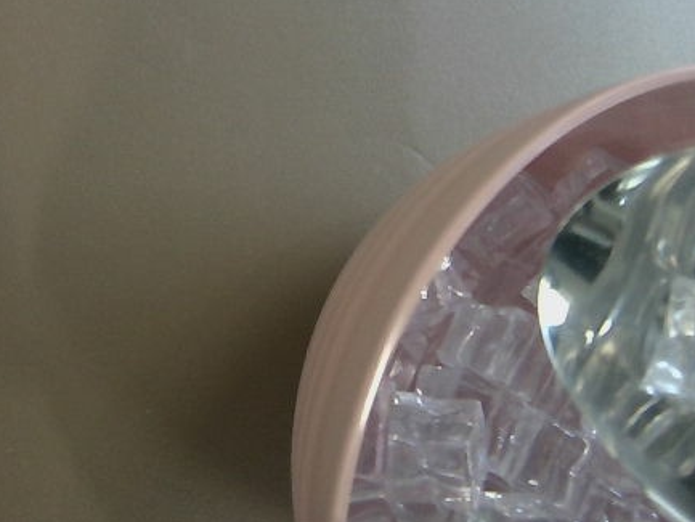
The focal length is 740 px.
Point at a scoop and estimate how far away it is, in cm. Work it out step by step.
Position in the image: (665, 281)
Edges: (662, 156), (662, 508)
Apparent span = 508 - 156 = 352 px
Real span ≈ 11.1 cm
Depth = focal length * real span / apparent span = 740 * 11.1 / 352 = 23.3 cm
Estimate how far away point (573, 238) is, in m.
0.228
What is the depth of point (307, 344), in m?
0.241
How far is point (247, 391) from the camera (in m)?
0.236
